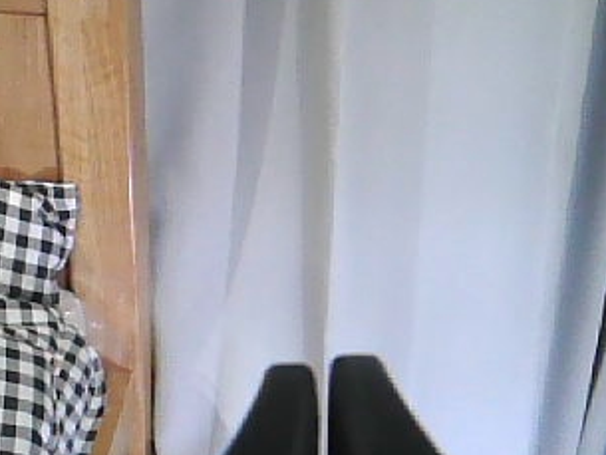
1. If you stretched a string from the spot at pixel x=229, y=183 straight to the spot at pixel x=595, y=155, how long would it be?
roughly 383 mm
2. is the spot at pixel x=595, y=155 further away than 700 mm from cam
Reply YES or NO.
YES
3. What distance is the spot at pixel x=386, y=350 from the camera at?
roughly 995 mm
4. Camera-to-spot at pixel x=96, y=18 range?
roughly 761 mm
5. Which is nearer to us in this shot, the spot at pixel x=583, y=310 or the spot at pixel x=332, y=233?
the spot at pixel x=332, y=233
